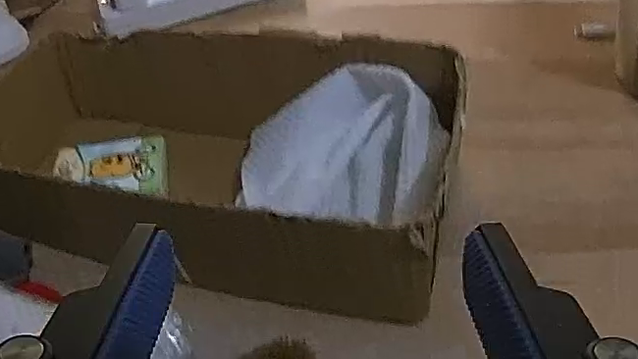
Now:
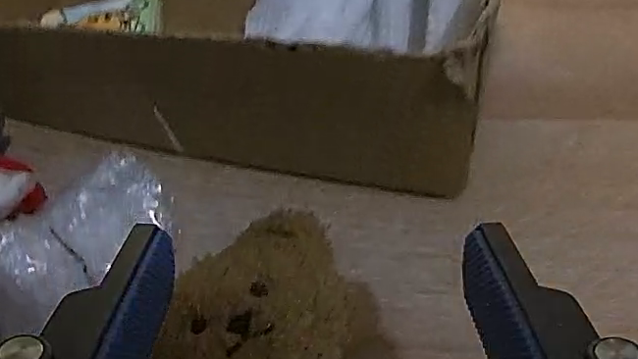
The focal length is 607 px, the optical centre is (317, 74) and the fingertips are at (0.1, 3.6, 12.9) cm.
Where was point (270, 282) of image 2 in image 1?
out of view
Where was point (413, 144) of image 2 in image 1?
[384, 287]
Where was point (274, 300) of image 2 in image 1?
out of view
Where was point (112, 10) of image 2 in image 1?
[123, 152]
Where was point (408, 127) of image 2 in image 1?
[380, 275]
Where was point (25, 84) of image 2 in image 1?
[46, 215]
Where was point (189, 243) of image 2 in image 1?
out of view
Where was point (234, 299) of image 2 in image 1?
out of view
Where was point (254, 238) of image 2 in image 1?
out of view
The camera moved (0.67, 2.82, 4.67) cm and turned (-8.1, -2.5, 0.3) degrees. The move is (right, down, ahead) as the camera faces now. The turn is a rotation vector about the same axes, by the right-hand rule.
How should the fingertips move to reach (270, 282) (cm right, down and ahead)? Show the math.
In image 1: out of view, so can't triangulate
Estimated depth ≈ 15.2 cm
Right of the camera ≈ -1.2 cm
Down from the camera ≈ 5.5 cm
Offset = (right, down, depth) - fingertips = (-1.2, 5.5, 15.2) - (0.1, 3.6, 12.9) = (-1.3, 1.9, 2.3) cm
Between the fingers? no
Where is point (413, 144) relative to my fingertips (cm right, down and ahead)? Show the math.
In image 1: (384, 287)
Lens distortion: too large to triangulate
Estimated depth ≈ 18.4 cm
Right of the camera = (x - centre x) · depth / focal length = (413 - 317) · 18.4 / 607 = 2.9 cm
Down from the camera = (y - centre y) · depth / focal length = (144 - 74) · 18.4 / 607 = 2.1 cm
Offset = (right, down, depth) - fingertips = (2.9, 2.1, 18.4) - (0.1, 3.6, 12.9) = (2.8, -1.5, 5.5) cm
Between the fingers? no
